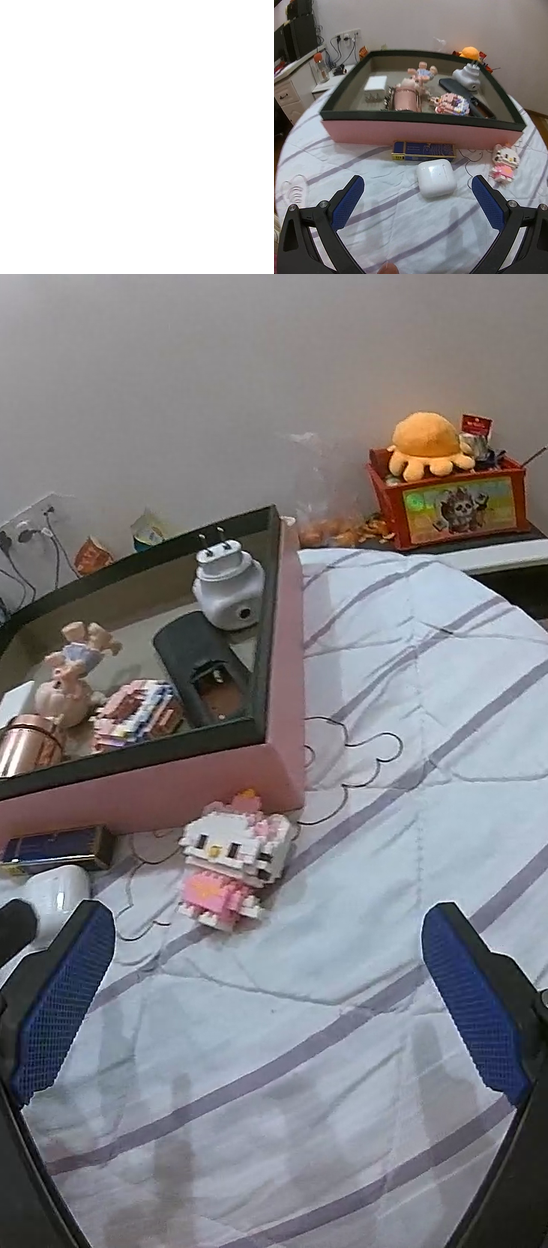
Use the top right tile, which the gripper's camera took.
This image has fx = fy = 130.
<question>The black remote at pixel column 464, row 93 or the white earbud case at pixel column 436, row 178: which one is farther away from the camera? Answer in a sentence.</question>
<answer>For the black remote at pixel column 464, row 93 versus the white earbud case at pixel column 436, row 178, the deeper object is the black remote.</answer>
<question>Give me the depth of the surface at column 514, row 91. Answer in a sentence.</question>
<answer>In this image, the depth of the surface at column 514, row 91 is roughly 116.3 centimeters.</answer>
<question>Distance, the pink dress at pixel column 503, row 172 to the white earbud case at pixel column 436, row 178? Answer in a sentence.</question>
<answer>A string stretched from the pink dress at pixel column 503, row 172 to the white earbud case at pixel column 436, row 178 would measure 9.2 centimeters.</answer>
